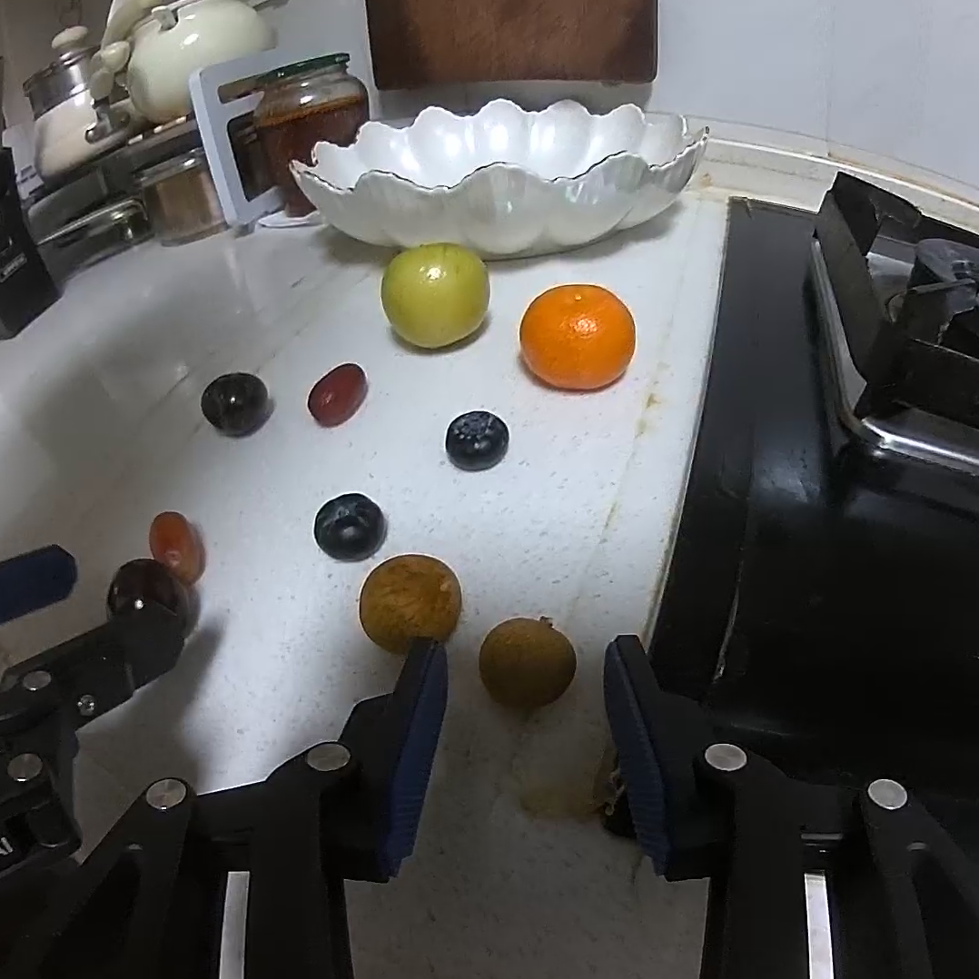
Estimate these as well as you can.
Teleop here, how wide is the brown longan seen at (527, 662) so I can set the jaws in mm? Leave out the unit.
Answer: 23
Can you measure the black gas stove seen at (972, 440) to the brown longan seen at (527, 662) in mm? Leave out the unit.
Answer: 183
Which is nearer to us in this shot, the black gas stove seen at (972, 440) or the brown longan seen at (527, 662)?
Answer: brown longan
